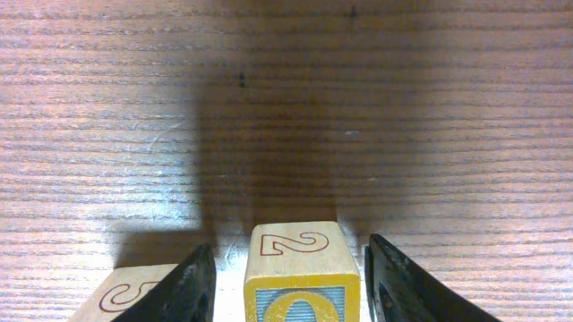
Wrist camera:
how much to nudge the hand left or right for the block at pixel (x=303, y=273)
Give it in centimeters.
Right by 0.5 cm
